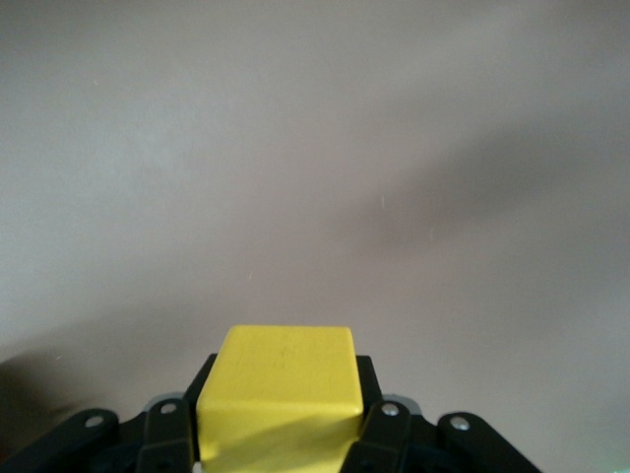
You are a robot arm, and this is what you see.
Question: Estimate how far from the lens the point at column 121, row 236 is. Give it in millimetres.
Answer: 427 mm

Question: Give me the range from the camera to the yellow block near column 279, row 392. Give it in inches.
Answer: 5 in

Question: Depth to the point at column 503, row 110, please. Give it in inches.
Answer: 15 in

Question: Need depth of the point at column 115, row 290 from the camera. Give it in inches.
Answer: 18 in

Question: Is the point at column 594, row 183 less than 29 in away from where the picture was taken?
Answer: yes

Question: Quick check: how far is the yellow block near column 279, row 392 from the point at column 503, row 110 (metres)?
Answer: 0.37 m

